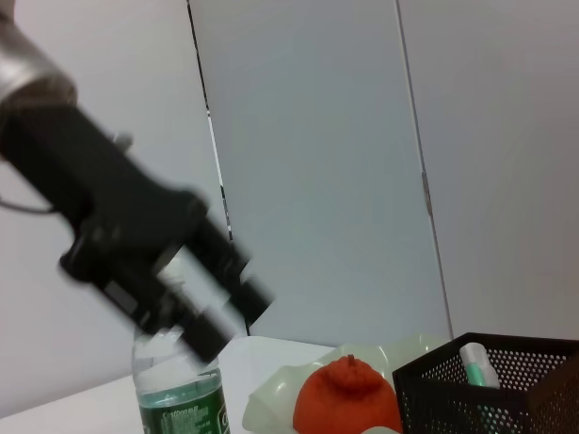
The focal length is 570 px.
Taking depth into account, pixel (300, 236) and pixel (445, 243) are 0.237 m apart.
Along the viewing axis, pixel (300, 236) lies beyond pixel (445, 243) by 0.183 m.
The distance from the camera to pixel (390, 362) is 0.524 m.
Pixel (394, 32) lies at roughly 0.610 m from the camera.
Relative to the camera, pixel (83, 427) sits at a depth of 0.625 m.
